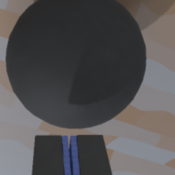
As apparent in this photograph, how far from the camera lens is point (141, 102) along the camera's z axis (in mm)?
226

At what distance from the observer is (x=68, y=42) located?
136 mm

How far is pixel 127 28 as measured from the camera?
0.146 m

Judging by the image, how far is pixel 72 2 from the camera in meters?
0.142

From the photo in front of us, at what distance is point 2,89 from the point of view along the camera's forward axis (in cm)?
21.0

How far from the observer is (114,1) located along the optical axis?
152 mm

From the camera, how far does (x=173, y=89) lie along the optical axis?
0.222 metres

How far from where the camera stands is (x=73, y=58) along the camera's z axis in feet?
0.445
